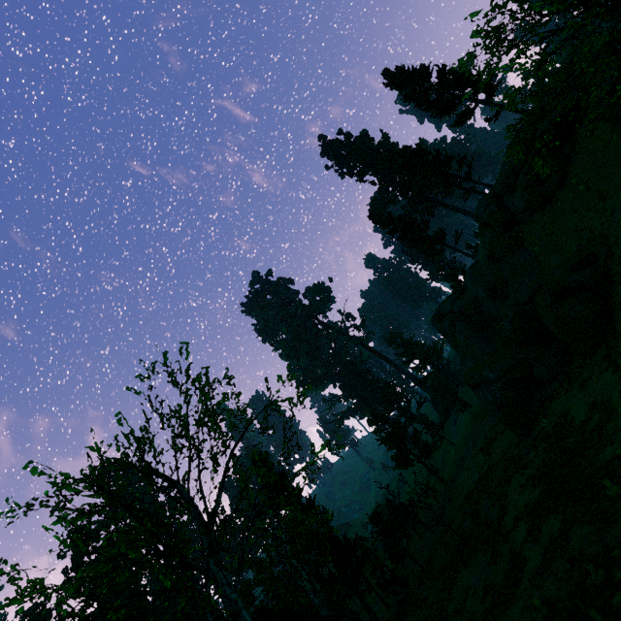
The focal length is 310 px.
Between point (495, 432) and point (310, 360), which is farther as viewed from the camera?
point (310, 360)

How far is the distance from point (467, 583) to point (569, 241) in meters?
23.6

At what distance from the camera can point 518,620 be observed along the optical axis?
31.9 feet

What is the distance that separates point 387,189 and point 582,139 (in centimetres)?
4165

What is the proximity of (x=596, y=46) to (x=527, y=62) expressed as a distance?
2123 centimetres

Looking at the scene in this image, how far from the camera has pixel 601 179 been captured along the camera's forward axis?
19.9 meters

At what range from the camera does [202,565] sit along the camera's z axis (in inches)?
3049

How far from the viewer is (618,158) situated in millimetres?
18766

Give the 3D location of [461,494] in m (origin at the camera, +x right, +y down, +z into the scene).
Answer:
(14.37, 17.51, 29.56)

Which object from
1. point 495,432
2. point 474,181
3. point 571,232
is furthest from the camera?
point 474,181

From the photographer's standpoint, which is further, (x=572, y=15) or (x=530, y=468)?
(x=530, y=468)

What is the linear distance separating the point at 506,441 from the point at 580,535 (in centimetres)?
1722

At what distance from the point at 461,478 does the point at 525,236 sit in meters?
24.6

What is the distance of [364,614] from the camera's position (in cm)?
4356

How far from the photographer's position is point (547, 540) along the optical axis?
1079 cm

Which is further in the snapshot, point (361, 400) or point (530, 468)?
point (361, 400)

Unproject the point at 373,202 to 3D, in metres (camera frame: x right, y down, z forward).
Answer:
(12.82, -22.16, 63.59)

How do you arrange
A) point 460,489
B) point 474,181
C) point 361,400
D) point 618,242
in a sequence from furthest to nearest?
point 361,400, point 474,181, point 460,489, point 618,242

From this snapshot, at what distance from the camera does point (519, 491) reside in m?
16.5

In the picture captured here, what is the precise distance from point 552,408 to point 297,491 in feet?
52.8

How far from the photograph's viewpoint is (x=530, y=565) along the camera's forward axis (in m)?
11.2

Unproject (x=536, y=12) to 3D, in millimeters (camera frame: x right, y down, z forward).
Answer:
(5886, -7785, 8102)

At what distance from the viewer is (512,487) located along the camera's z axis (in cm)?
1761
